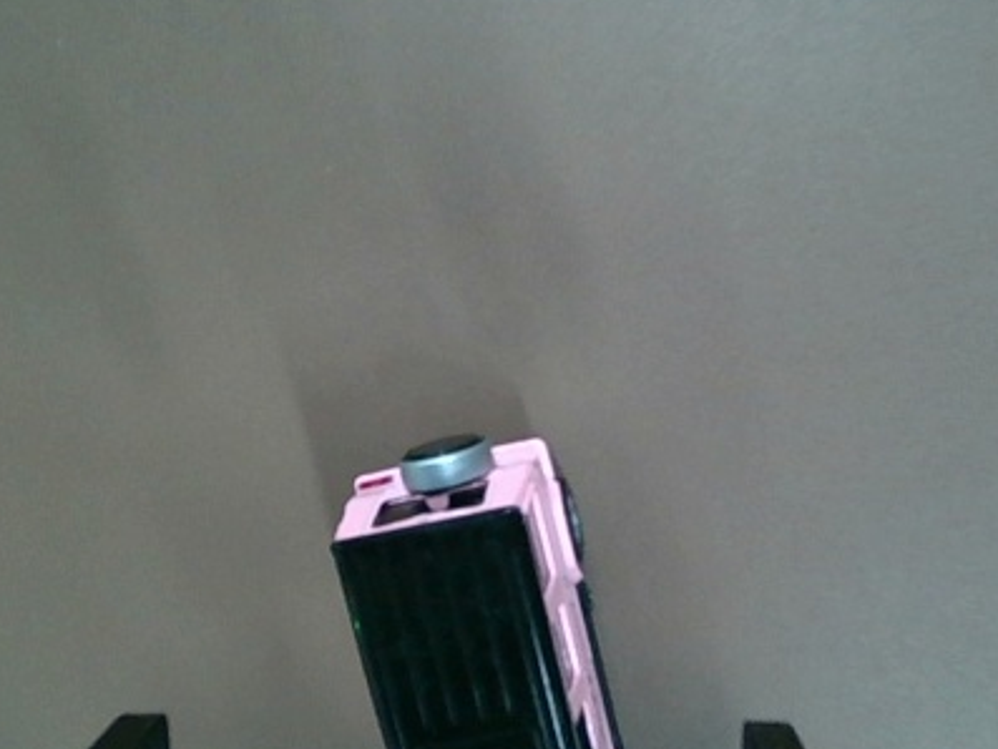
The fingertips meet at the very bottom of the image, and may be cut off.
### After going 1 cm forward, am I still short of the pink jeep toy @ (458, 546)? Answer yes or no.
yes

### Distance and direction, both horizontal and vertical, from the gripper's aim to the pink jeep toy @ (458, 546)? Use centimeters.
Roughly 0.3 cm left and 2.5 cm up.

